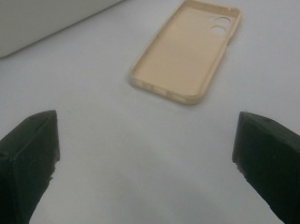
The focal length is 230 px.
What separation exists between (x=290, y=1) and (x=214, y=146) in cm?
25.8

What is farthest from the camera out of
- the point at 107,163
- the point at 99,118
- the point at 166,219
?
the point at 99,118

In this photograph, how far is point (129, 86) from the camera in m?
0.244

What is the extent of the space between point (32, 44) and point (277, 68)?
28.6 centimetres

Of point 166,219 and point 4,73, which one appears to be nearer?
point 166,219

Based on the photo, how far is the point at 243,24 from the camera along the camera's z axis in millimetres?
305

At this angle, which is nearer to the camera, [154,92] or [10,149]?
[10,149]

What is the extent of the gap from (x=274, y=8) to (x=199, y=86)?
0.181m

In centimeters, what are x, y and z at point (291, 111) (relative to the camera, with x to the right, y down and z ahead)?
(12.9, -0.1, 22.9)

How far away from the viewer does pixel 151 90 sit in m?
0.239

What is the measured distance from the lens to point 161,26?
0.290m

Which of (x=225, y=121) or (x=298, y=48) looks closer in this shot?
(x=225, y=121)

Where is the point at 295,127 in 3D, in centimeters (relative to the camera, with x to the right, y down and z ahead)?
(12.6, 1.4, 21.8)

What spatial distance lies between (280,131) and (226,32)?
0.239 meters

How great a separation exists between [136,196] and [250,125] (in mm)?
116

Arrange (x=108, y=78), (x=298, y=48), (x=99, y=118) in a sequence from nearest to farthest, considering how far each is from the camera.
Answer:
(x=99, y=118) → (x=108, y=78) → (x=298, y=48)

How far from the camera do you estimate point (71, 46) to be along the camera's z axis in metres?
0.278

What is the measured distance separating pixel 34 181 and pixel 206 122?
17.1 centimetres

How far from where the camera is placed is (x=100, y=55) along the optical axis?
0.887 feet

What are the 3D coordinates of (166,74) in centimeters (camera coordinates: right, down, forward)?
(1.6, -4.0, 25.3)

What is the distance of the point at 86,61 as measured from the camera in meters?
0.264

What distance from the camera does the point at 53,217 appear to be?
0.169 m

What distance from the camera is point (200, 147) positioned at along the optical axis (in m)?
0.205
